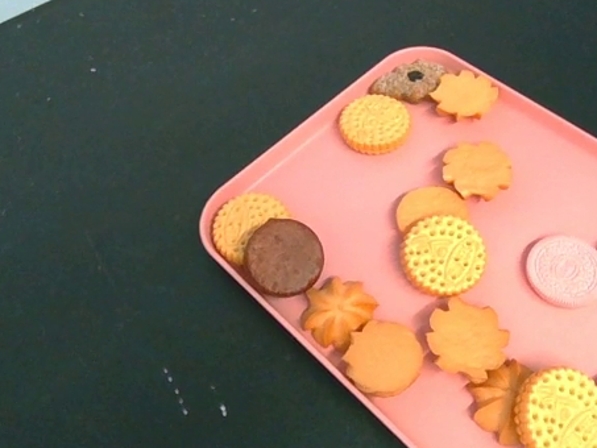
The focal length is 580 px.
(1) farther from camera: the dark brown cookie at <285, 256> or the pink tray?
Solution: the pink tray
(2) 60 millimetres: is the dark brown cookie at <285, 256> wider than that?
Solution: no
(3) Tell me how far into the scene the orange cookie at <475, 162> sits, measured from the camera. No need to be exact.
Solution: approximately 355 millimetres
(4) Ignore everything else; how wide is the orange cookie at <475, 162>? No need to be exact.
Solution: approximately 42 millimetres
